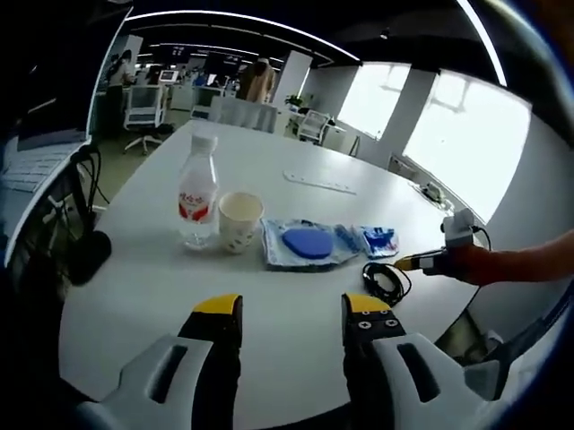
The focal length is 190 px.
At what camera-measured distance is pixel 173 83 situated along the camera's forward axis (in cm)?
207.6

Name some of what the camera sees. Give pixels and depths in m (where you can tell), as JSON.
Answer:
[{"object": "blue disc", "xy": [308, 243], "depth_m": 0.351}, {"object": "paper cup", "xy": [239, 220], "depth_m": 0.240}, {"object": "water bottle", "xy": [196, 190]}, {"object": "white tabletop", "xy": [269, 305], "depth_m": 0.236}]

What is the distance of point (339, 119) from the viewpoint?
4160 mm

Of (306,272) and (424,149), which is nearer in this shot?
(306,272)

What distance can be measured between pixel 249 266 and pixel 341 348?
0.184 meters

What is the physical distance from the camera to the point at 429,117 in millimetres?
2072

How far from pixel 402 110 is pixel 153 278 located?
361.7cm

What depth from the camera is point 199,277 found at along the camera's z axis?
23.0cm

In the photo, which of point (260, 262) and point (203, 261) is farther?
point (260, 262)

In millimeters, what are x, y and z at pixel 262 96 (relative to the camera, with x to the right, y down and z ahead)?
(-441, -1697, 2332)

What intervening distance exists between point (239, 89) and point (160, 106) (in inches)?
45.06

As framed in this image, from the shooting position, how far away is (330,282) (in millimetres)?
304

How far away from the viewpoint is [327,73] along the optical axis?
15.146ft

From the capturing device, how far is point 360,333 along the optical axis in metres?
0.066

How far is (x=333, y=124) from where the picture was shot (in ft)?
10.909

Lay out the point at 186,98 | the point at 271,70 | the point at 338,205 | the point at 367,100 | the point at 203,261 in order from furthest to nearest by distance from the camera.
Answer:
the point at 186,98, the point at 367,100, the point at 271,70, the point at 338,205, the point at 203,261

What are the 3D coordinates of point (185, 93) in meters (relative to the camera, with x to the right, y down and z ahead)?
(-2.727, -3.052, 3.509)

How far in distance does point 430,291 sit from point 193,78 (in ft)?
17.575
